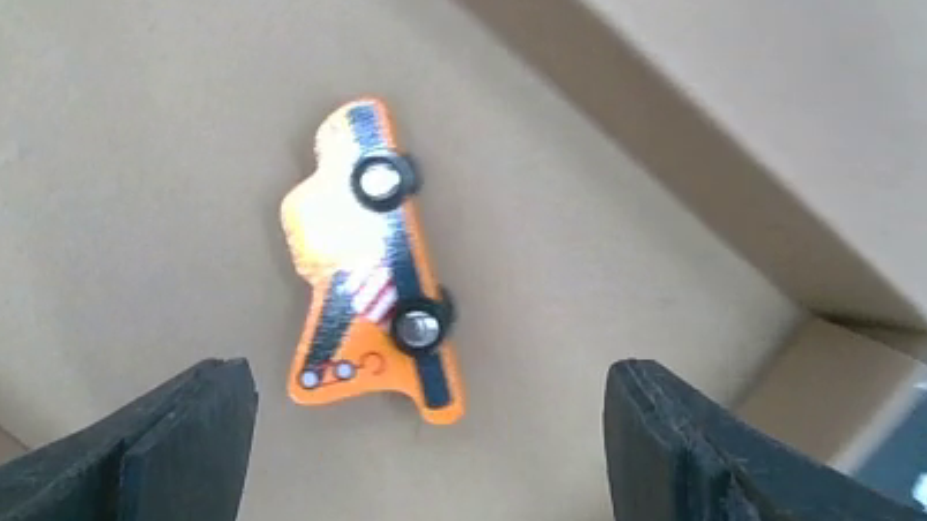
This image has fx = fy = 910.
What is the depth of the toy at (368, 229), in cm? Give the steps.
Real span ~ 7.7 cm
Endpoints: (363, 100), (375, 390)
Span in pixels = sqrt((375 - 363)**2 + (390 - 100)**2) = 290 px
Distance = focal length * real span / span in pixels = 910 * 7.7 / 290 = 24.2 cm
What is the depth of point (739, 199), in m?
0.23
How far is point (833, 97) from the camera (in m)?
0.21
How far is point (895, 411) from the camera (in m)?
0.21
